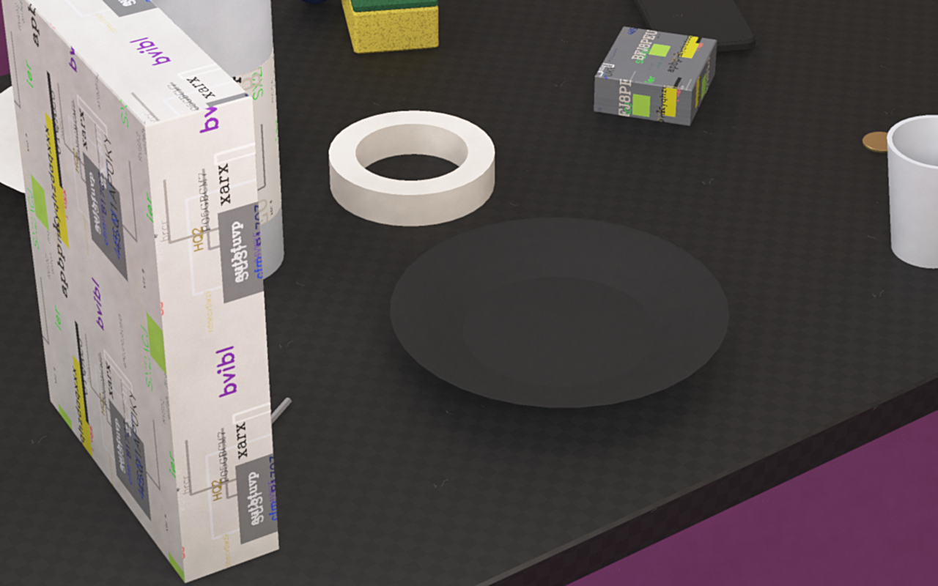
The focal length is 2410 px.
the point at column 807, row 266 depth from viewpoint:
1.5m.
the point at column 855, row 464 to the coin located at column 876, row 141 dist:
0.9m.
straight-line distance the point at column 30, row 424 to the point at column 151, row 236:
0.3m.
distance from camera to the point at column 717, row 281:
1.5m.
the box located at column 149, row 268 camera depth:
1.2m.
the coin located at column 876, row 141 depth from viewpoint:
1.7m.
